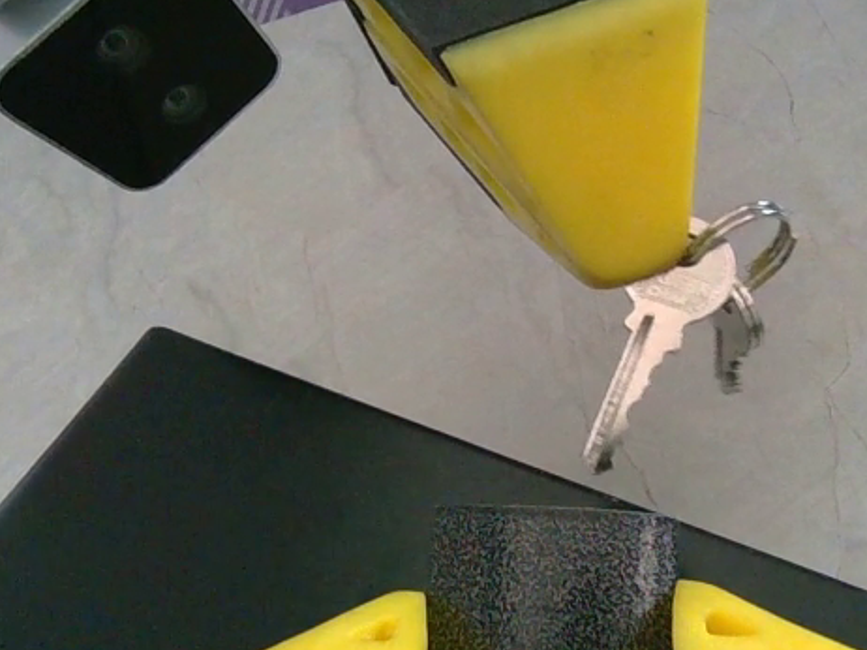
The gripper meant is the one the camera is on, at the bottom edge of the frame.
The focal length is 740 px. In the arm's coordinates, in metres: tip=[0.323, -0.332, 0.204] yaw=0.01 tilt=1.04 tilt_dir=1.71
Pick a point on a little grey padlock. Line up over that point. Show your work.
Little grey padlock: at (552, 628)
Going straight down, the gripper lands at: (551, 636)
Error right in the picture ≈ 0.002 m
Error up in the picture ≈ -0.001 m
Picture right, in the arm's axes = (cos(yaw), sin(yaw)) = (cos(0.01), sin(0.01)) = (1.000, 0.010)
Picture up, in the arm's axes = (-sin(yaw), cos(yaw)) = (-0.010, 1.000)
Move = error right · picture right + error up · picture up = 0.002 · (1.000, 0.010) + (-0.001) · (-0.010, 1.000) = (0.002, -0.001) m
Goal = tip + move = (0.323, -0.332) + (0.002, -0.001) = (0.325, -0.333) m
Distance to move = √(0.002² + (-0.001)²) = 0.002 m
Lined up to begin with (within 0.02 m)? 0.002 < 0.02, so yes
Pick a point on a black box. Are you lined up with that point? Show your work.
Black box: at (181, 525)
Going straight down, the gripper lands at: (551, 636)
Error right in the picture ≈ -0.063 m
Error up in the picture ≈ 0.022 m
Picture right, in the arm's axes = (cos(yaw), sin(yaw)) = (cos(0.01), sin(0.01)) = (1.000, 0.010)
Picture up, in the arm's axes = (-sin(yaw), cos(yaw)) = (-0.010, 1.000)
Move = error right · picture right + error up · picture up = -0.063 · (1.000, 0.010) + 0.022 · (-0.010, 1.000) = (-0.063, 0.021) m
Goal = tip + move = (0.323, -0.332) + (-0.063, 0.021) = (0.260, -0.311) m
Distance to move = √((-0.063)² + 0.021²) = 0.066 m
Lined up (within 0.02 m)? 0.066 ≥ 0.02, so no
